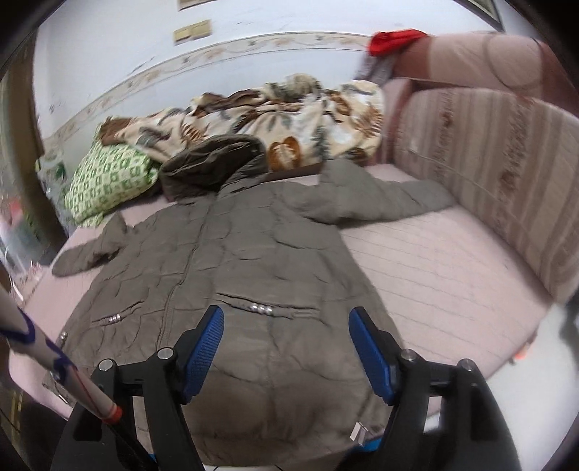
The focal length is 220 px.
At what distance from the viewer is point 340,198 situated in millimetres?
411

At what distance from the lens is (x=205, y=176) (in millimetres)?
572

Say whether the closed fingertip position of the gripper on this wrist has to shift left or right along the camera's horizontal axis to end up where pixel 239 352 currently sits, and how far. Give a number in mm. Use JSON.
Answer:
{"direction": "left", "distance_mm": 52}

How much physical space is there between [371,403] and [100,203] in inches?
37.55

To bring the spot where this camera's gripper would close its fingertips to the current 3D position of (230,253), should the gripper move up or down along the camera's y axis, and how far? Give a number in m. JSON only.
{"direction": "up", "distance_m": 0.031}

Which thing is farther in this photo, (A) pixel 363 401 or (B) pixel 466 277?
(B) pixel 466 277

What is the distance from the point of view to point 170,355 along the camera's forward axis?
0.07 metres

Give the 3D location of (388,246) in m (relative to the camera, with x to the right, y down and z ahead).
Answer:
(0.187, -0.007, 0.378)

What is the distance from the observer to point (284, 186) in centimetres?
56.7

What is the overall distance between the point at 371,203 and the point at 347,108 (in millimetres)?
497

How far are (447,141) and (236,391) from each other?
0.72 m

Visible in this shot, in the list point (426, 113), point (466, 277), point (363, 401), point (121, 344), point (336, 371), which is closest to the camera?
point (363, 401)

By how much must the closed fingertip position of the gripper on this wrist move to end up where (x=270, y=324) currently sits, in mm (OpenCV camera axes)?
(-19, 50, 121)

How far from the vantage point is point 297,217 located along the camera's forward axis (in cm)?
44.3

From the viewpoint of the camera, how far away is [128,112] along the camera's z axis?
707 millimetres

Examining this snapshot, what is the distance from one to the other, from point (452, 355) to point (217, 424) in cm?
28.1

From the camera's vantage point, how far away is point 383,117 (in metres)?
0.65

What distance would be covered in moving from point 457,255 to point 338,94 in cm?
74.4

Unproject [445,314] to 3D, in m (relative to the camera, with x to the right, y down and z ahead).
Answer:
(0.223, 0.090, 0.245)

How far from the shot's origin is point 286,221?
439 mm

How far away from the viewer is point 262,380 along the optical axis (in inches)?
7.66

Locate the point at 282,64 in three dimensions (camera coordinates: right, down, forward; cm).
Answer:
(-1.8, -80.1, 71.3)

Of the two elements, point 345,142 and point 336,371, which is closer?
point 336,371

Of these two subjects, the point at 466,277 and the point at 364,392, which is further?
the point at 466,277

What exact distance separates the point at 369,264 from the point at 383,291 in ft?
0.21

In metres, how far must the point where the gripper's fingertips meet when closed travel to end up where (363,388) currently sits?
0.12

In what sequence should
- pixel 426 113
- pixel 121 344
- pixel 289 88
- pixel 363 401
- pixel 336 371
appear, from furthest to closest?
pixel 289 88
pixel 426 113
pixel 121 344
pixel 336 371
pixel 363 401
